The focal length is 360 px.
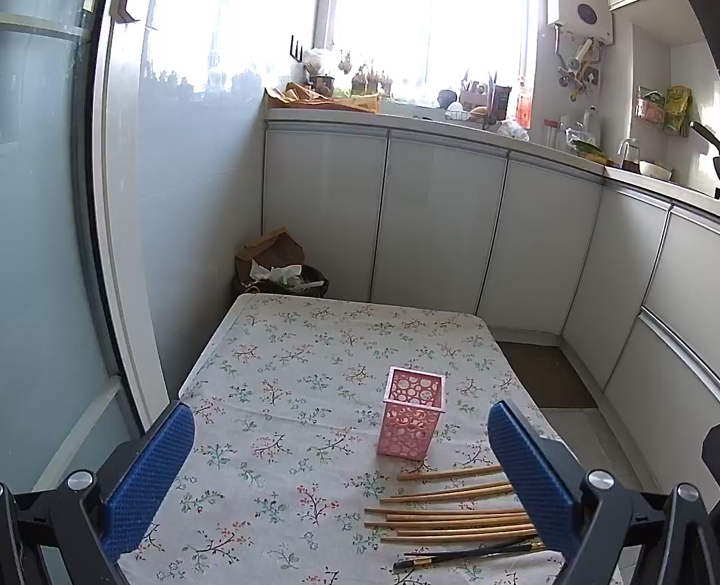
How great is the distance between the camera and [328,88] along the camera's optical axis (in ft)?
4.925

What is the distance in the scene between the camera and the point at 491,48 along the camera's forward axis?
1.442 meters

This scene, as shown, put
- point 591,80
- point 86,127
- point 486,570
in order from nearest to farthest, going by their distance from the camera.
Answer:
point 86,127 → point 486,570 → point 591,80

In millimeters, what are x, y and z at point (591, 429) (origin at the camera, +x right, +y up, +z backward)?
(750, -431, -929)

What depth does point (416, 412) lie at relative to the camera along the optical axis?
41.9 cm

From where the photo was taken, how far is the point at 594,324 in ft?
3.586

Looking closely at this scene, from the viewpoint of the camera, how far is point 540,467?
75 mm

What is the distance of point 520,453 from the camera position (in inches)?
3.33

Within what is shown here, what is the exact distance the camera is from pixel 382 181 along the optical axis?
3.685 ft

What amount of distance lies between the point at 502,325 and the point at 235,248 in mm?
998

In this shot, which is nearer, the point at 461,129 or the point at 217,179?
the point at 217,179

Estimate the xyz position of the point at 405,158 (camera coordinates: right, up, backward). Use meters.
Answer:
(0.146, 0.424, -1.090)

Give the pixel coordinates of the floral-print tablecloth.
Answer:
[256, 390]

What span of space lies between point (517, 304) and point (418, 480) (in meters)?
1.022

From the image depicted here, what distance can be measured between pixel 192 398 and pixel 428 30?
1.846m

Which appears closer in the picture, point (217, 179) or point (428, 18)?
point (217, 179)

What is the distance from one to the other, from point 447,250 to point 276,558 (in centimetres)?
107.3

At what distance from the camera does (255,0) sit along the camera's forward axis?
74.3 centimetres
